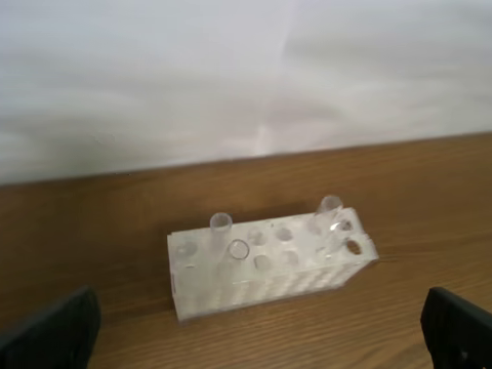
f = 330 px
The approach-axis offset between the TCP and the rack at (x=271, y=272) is 15 centimeters.
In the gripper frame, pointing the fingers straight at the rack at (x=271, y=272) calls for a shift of 1 centimeter right and 11 centimeters down.
